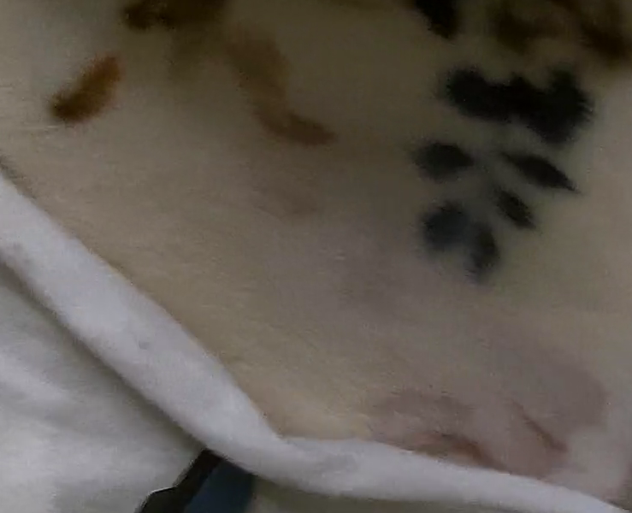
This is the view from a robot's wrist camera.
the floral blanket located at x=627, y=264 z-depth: 9.4 cm.
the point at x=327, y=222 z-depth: 9.6 cm.
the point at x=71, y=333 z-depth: 10.3 cm.
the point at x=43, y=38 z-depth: 9.2 cm.
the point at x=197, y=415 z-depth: 9.9 cm.
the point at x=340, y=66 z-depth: 9.2 cm.
